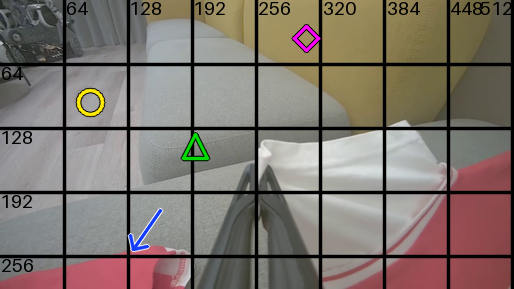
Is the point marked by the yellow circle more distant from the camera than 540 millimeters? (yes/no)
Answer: Yes.
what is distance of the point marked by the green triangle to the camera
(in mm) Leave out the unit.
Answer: 409
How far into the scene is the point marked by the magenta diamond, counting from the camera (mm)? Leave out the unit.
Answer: 718
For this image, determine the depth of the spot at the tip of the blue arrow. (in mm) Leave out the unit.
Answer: 196
